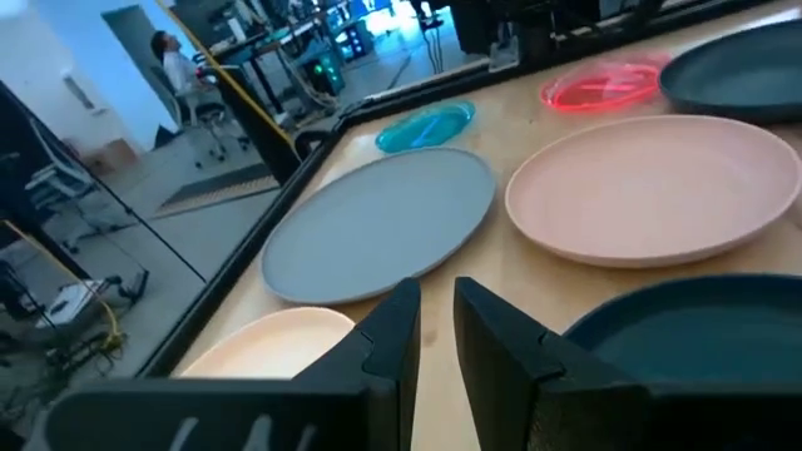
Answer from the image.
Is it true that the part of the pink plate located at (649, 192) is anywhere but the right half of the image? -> No
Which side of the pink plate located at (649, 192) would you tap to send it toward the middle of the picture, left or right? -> Right
